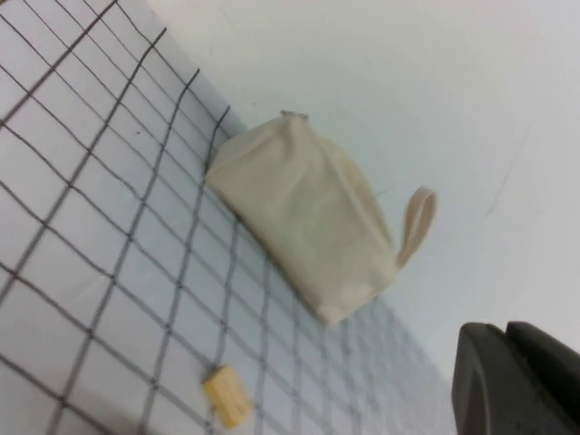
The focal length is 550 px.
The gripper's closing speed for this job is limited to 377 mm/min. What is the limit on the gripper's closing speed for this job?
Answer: 377 mm/min
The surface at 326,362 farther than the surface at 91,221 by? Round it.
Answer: 20 centimetres.
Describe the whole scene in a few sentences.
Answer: A beige pouch with a loop at one end lies on a pale surface marked with a grid of dark lines. A small yellowish block sits near it. Part of a dark gripper shows at the lower right, and the view is tilted.
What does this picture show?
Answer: It shows a beige pouch and a small yellowish block on a pale surface with dark grid lines, with part of a dark gripper in view.
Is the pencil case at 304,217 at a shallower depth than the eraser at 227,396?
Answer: No.
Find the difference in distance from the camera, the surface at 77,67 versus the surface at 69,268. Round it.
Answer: 11 centimetres.
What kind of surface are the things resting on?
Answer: They are on a pale surface with a grid of dark lines.
